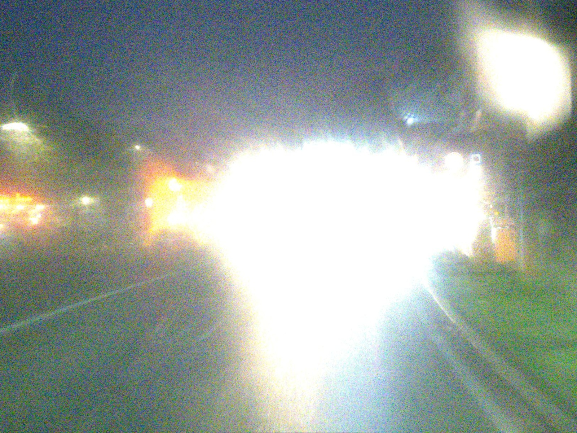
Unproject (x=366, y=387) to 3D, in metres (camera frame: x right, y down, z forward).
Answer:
(0.63, 1.37, 9.97)

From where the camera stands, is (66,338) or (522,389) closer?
(522,389)

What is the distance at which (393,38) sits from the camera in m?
42.0

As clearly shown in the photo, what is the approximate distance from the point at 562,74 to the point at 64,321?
1055 centimetres

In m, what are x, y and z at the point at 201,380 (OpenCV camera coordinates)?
(-0.70, 1.32, 9.98)

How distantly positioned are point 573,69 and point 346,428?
45.9ft

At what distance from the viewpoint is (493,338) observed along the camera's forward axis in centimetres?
1249

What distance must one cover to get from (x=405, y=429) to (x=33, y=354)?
419 cm

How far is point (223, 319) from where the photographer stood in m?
15.0

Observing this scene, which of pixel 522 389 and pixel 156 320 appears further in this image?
pixel 156 320

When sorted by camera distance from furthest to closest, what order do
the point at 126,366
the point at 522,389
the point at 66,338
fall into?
the point at 66,338 > the point at 126,366 > the point at 522,389

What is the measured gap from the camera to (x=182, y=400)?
8.99 meters

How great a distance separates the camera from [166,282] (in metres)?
21.3

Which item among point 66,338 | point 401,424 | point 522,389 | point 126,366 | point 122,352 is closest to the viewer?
point 401,424

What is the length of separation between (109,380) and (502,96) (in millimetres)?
12612

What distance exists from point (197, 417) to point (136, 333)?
5.07 m

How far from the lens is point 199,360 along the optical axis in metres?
11.1

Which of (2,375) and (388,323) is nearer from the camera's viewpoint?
(2,375)

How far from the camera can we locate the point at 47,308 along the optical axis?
51.3 ft

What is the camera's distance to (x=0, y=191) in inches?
1096

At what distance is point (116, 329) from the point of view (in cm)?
1373

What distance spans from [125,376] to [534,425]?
3.53 metres

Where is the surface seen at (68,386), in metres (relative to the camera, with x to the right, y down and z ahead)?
(-1.71, 1.31, 9.59)
